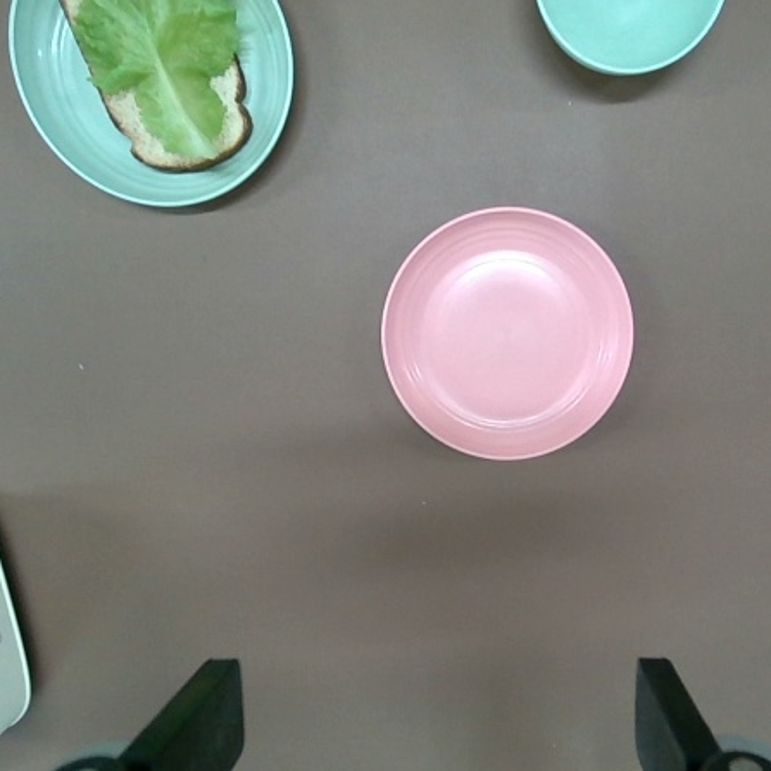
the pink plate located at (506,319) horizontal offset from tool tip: Right 2.8 cm
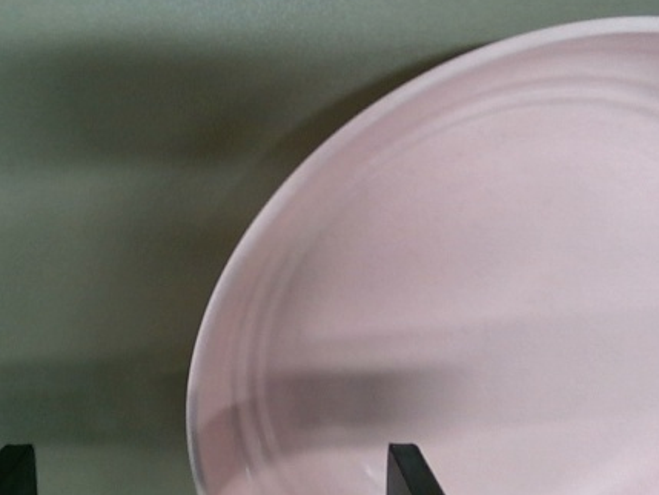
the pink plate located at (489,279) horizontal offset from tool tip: Right 7.4 cm
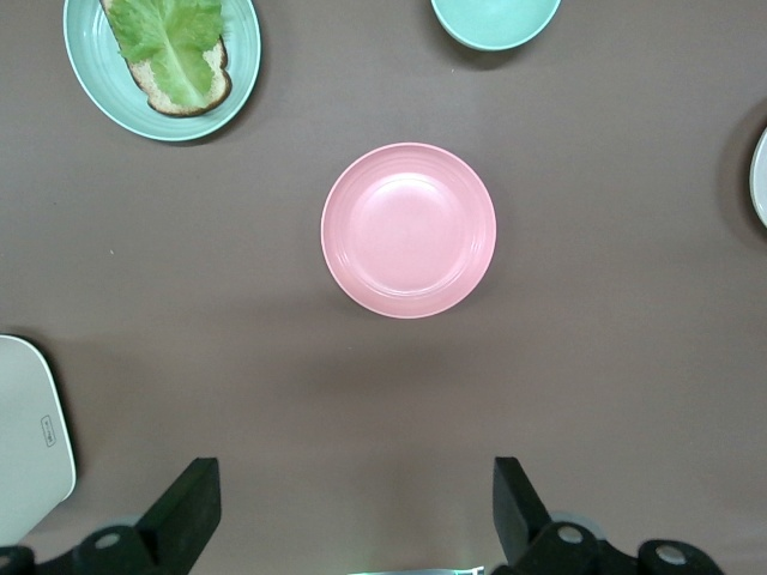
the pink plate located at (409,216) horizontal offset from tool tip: Right 3.5 cm
